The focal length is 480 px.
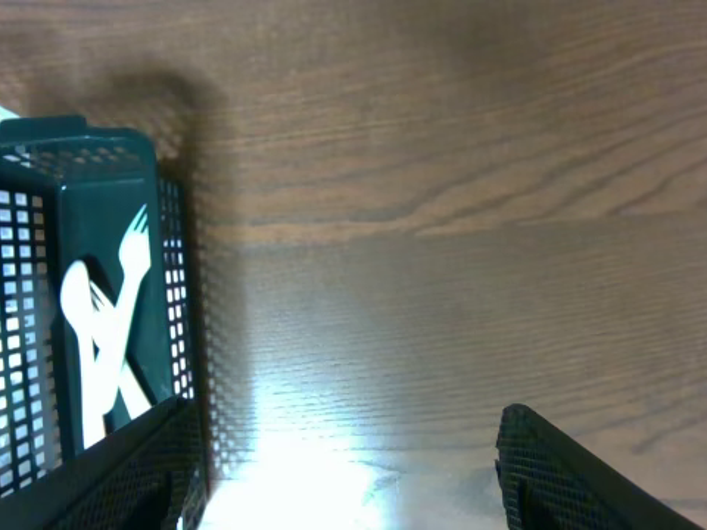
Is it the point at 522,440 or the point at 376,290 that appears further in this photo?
the point at 376,290

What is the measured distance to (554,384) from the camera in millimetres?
361

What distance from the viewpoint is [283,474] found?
367 millimetres

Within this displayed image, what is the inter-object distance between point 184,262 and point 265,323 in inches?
2.96

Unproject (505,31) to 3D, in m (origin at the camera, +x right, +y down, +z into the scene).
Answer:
(0.114, -0.175, 0.357)

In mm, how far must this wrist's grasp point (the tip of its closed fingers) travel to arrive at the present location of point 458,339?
280

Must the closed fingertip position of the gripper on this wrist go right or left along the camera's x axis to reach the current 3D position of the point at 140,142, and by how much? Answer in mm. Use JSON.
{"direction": "left", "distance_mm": 124}

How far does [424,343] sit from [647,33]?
28.4 cm

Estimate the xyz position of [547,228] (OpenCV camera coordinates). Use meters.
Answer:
(0.145, -0.027, 0.359)

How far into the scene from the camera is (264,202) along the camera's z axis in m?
0.36

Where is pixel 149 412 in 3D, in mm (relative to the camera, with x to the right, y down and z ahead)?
(-35, 25, 80)

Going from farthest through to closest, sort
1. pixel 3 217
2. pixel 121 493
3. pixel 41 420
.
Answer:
pixel 41 420 → pixel 3 217 → pixel 121 493

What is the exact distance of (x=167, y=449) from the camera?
81mm

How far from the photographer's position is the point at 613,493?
6.1 cm

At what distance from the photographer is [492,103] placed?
0.36 m

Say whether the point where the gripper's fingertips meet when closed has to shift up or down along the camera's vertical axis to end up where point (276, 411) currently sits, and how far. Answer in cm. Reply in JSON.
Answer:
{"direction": "down", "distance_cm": 7.8}

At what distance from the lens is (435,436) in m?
0.36

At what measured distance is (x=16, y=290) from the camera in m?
0.32

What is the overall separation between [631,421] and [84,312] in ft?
1.37

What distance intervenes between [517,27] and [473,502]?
1.182 feet

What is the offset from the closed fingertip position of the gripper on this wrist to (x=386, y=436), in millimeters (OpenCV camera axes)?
(27, 96, 270)

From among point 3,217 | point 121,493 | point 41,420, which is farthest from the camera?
point 41,420

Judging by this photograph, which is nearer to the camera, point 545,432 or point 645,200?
point 545,432

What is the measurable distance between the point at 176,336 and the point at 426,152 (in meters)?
0.22

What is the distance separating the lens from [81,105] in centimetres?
36.6

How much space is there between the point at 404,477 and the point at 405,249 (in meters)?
0.17

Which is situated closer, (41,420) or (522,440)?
(522,440)
